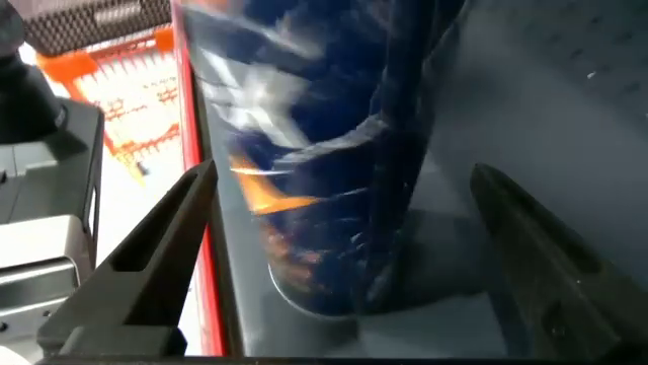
Query: If I'm looking through this camera, how far away is the point at (84, 65) (inches)? Don't use digits.
Result: Twenty-four inches
Query: What's the depth of the point at (53, 280) in this frame (inches)? Don't use digits.
Result: Twelve inches
Query: How much distance separates the camera from the point at (232, 205) (inches)? Don't use digits.
Result: Eight inches
Query: Along the camera's viewing axis, how much farther is the point at (94, 57) than the point at (498, 290) (inches)? Don't use digits.
Result: Seventeen inches
Query: What's the z-distance of the point at (233, 285) from the camera (inches)? Don't use digits.
Result: Seven inches
Query: So how far away from us is the point at (438, 192) in this picture (inches)? Don't use digits.
Result: Eight inches
Query: In three-dimensional space, how far apart are the point at (438, 192) and the point at (84, 65) (inches)? Don't use digits.
Result: Twenty-seven inches
